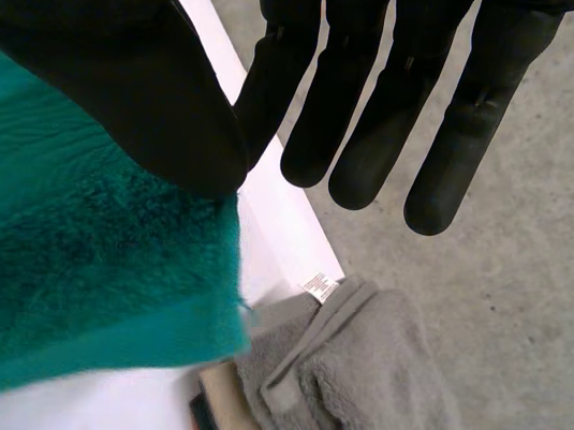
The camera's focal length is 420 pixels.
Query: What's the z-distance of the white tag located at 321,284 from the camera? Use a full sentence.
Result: The camera is separated from the white tag located at 321,284 by 0.402 m.
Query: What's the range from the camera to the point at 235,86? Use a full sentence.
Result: The camera is separated from the point at 235,86 by 0.678 m.
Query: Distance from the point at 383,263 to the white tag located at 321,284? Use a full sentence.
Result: The direct distance between the white tag located at 321,284 and the point at 383,263 works out to 0.341 m.
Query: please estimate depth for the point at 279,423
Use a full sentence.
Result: From where the picture was taken, the point at 279,423 is about 0.289 m away.
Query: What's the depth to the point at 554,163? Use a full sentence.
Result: Relative to the camera, the point at 554,163 sits at a depth of 0.569 m.
